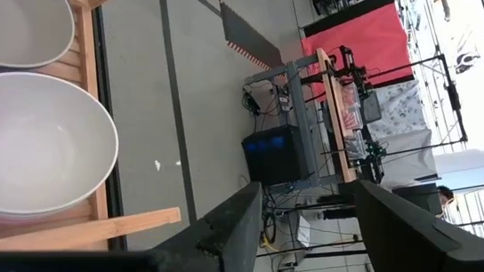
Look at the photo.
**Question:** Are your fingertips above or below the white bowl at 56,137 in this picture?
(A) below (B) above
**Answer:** A

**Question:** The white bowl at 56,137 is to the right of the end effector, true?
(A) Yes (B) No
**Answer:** B

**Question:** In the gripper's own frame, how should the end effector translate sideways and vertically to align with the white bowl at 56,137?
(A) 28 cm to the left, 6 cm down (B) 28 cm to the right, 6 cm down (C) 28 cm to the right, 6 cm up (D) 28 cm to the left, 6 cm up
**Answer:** A

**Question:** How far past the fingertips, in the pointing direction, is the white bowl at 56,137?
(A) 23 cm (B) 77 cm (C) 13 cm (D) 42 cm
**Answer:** A

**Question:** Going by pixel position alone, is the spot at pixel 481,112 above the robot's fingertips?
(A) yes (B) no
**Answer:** A

